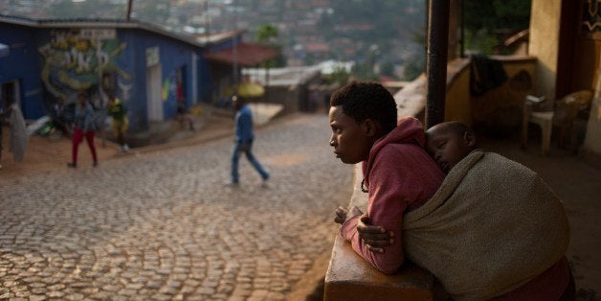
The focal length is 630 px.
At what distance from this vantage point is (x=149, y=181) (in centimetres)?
1239

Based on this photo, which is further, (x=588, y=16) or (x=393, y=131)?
(x=588, y=16)

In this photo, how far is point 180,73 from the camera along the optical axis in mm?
27344

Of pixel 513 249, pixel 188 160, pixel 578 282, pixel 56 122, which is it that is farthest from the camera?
pixel 56 122

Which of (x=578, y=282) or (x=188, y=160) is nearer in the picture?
(x=578, y=282)

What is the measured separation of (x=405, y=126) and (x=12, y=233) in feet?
21.5

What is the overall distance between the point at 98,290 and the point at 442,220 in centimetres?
452

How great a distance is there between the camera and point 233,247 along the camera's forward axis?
26.0 feet

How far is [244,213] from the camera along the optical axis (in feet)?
32.3

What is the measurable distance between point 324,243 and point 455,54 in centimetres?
359

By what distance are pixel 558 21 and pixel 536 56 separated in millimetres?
693

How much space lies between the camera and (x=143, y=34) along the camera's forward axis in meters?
21.8

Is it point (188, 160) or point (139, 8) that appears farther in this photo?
point (139, 8)

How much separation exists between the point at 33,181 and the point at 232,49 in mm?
21546

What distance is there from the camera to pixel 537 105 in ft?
27.4

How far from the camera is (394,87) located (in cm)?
2431

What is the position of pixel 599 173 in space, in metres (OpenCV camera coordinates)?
(3.30, 0.26, 6.97)

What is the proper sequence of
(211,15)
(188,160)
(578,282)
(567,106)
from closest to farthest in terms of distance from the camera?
1. (578,282)
2. (567,106)
3. (188,160)
4. (211,15)

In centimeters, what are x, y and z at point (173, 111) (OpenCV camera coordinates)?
(-517, -158, 2575)

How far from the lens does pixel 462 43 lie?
9.42 m

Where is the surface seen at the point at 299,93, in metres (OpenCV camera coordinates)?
(-0.07, -2.91, 32.34)

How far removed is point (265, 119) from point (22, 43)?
10.7 meters

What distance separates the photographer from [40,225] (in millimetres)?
8234
